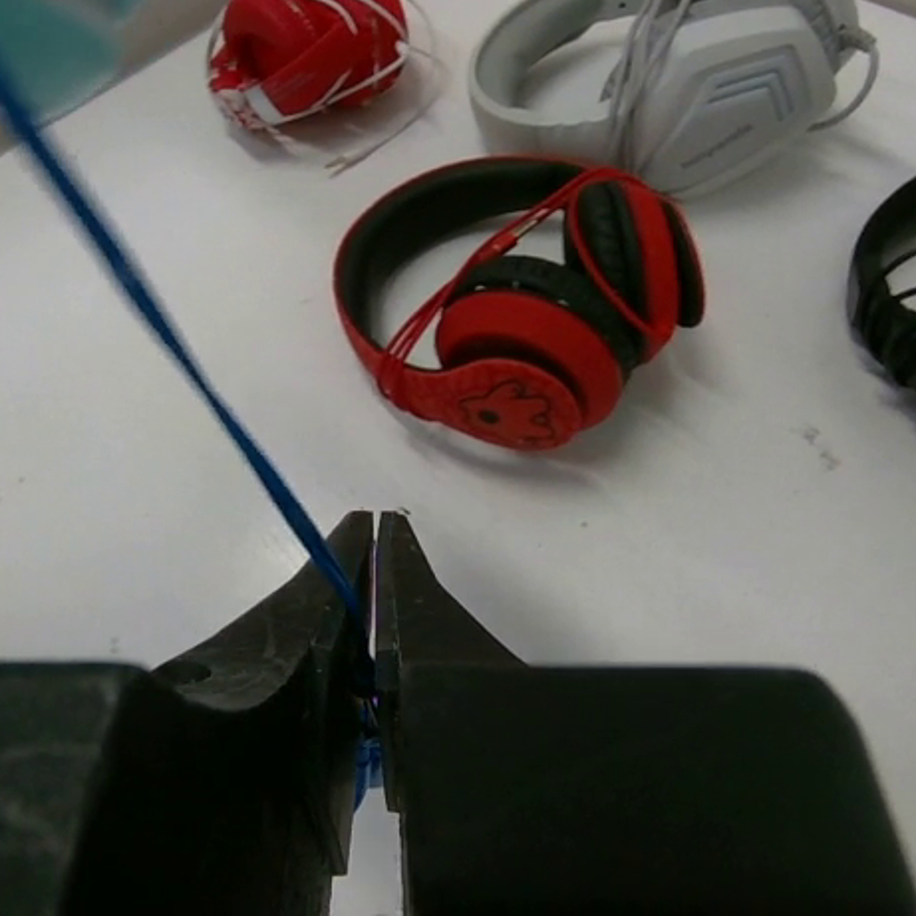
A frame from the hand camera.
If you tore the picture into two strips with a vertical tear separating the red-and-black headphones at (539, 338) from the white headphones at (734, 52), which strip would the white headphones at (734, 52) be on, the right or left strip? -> Right.
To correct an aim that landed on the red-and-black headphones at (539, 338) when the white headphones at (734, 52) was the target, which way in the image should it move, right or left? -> Right.
